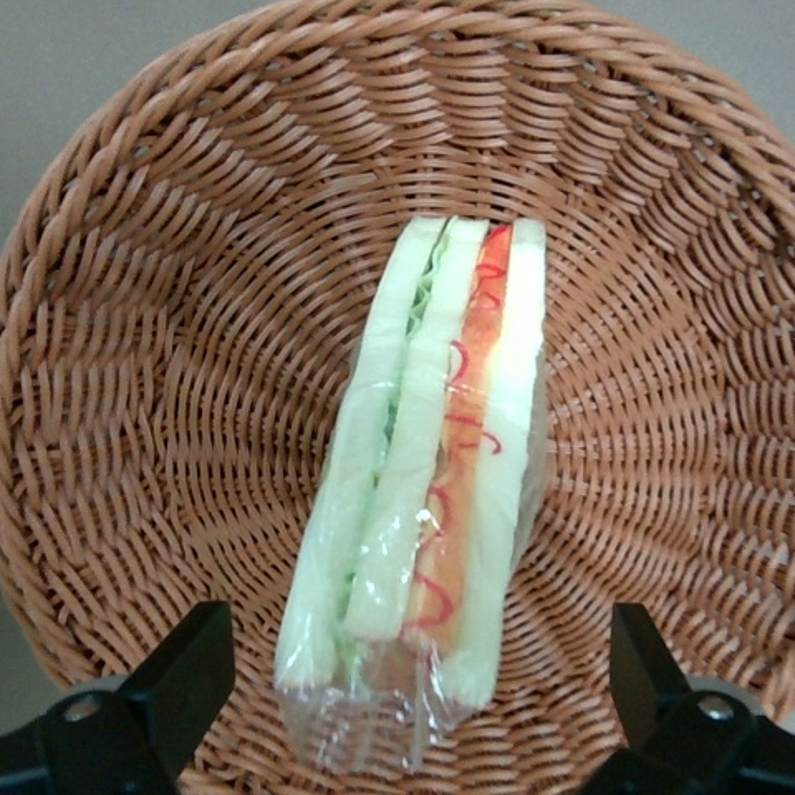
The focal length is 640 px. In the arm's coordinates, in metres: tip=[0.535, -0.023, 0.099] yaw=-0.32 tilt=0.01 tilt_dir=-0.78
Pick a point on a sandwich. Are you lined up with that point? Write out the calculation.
Sandwich: at (429, 489)
Going straight down, the gripper lands at: (427, 611)
Offset right in the picture ≈ 0.002 m
Offset up in the picture ≈ 0.035 m
Picture right, in the arm's axes = (cos(yaw), sin(yaw)) = (cos(-0.32), sin(-0.32)) = (0.949, -0.315)
Picture up, in the arm's axes = (-sin(yaw), cos(yaw)) = (0.315, 0.949)
Move = offset right × picture right + offset up × picture up = 0.002 × (0.949, -0.315) + 0.035 × (0.315, 0.949) = (0.013, 0.033) m
New position = tip + move = (0.535, -0.023) + (0.013, 0.033) = (0.548, 0.010) m
Length of the move = √(0.013² + 0.033²) = 0.035 m
Lined up (within 0.02 m)? 0.035 ≥ 0.02, so no
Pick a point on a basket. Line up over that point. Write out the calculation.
Basket: at (736, 433)
Going straight down, the gripper lands at: (427, 611)
Offset right in the picture ≈ 0.112 m
Offset up in the picture ≈ 0.027 m
Picture right, in the arm's axes = (cos(yaw), sin(yaw)) = (cos(-0.32), sin(-0.32)) = (0.949, -0.315)
Picture up, in the arm's axes = (-sin(yaw), cos(yaw)) = (0.315, 0.949)
Move = offset right × picture right + offset up × picture up = 0.112 × (0.949, -0.315) + 0.027 × (0.315, 0.949) = (0.115, -0.010) m
New position = tip + move = (0.535, -0.023) + (0.115, -0.010) = (0.650, -0.033) m
Length of the move = √(0.115² + (-0.010)²) = 0.115 m
Lined up already (within 0.02 m)? 0.115 ≥ 0.02, so no
